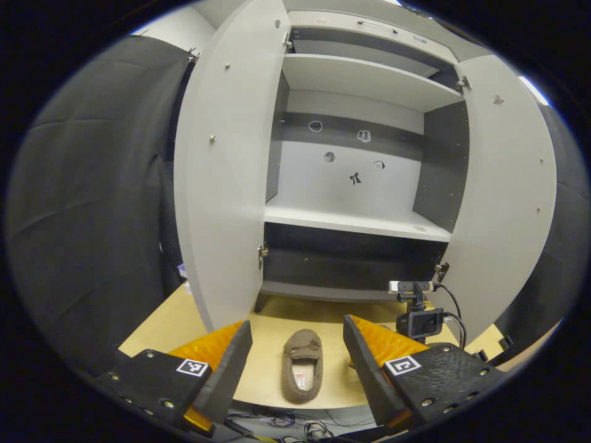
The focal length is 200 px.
> What's the depth to the spot at (369, 275) in centimetres?
Depth: 51.3 cm.
> Need depth of the spot at (425, 279) from the camera. Report lengths in centimetres.
About 44.5 cm from the camera.
> For this image, determine the depth of the spot at (314, 353). Report lengths in centimetres.
I'd estimate 31.4 cm.
> Work out how far the spot at (346, 299) is from the camera's viewpoint. Report lengths in centimetres.
Around 41.4 cm.
